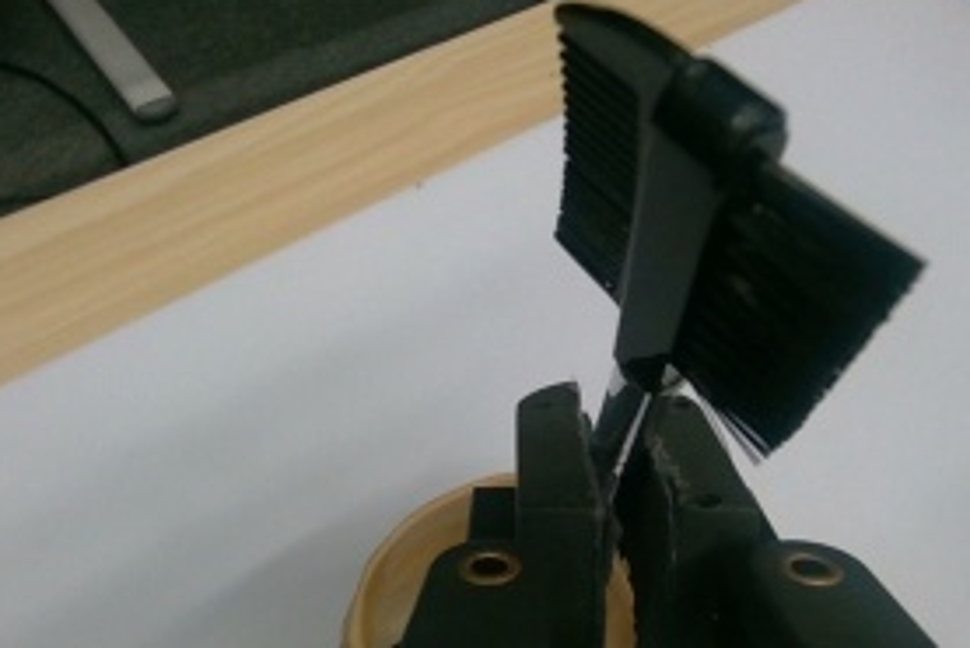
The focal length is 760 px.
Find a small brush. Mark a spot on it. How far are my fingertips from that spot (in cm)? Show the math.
Where the fingertips would meet: at (600, 450), depth ~ 11.4 cm
Small brush: at (754, 281), depth ~ 7.4 cm
Ahead = object depth - fingertip depth = 7.4 - 11.4 = -4.0 cm
Right of the fingertips ~ 1.2 cm
Down from the fingertips ~ -1.9 cm
Straight-line distance = sqrt(ahead**2 + right**2 + down**2) = sqrt((-4.0)**2 + 1.2**2 + (-1.9)**2) = 4.6 cm
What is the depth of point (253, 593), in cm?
25.3
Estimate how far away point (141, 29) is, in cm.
129.3
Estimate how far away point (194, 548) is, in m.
0.257
